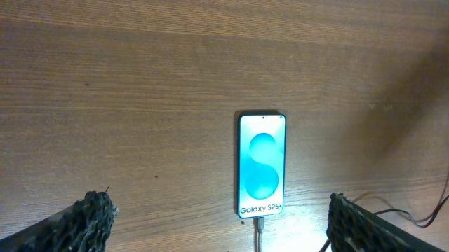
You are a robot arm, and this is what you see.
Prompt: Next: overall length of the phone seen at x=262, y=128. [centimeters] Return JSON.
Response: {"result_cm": 15.6}

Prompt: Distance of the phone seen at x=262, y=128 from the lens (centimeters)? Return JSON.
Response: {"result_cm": 33.7}

